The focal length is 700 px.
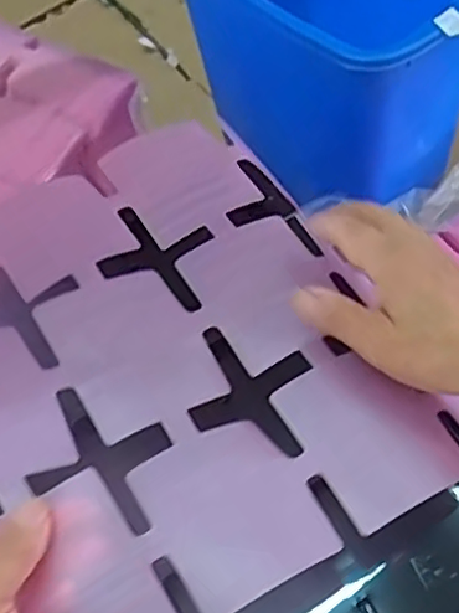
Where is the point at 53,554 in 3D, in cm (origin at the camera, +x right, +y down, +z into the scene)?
(-7.7, 10.9, 30.5)

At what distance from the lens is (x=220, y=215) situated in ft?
1.430

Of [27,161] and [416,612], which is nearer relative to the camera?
[416,612]

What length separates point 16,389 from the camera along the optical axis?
359mm

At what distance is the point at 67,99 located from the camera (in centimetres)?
68.8

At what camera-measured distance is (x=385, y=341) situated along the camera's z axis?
33.8 cm

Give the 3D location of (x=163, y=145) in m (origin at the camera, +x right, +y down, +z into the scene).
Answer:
(-0.039, -0.097, 0.487)

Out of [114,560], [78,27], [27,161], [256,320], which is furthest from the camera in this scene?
[78,27]

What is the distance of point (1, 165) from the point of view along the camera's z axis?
650 millimetres

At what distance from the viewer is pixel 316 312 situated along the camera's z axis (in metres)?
0.360

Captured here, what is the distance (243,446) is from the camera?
1.131 ft

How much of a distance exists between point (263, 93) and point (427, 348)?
0.403 m

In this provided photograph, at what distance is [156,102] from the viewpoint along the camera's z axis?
87.1 centimetres

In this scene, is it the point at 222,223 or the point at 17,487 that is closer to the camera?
the point at 17,487

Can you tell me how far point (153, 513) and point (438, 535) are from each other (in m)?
0.147

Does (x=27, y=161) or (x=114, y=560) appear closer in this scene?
(x=114, y=560)

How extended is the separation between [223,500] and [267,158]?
0.472 metres

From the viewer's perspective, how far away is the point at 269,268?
1.340 feet

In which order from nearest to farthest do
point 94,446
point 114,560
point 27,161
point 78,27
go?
1. point 114,560
2. point 94,446
3. point 27,161
4. point 78,27

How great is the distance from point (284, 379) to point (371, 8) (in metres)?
0.456

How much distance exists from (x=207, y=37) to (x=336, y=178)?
0.159 m

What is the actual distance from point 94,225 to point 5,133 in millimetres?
272

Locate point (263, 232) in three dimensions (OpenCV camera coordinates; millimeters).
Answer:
(21, -40, 425)
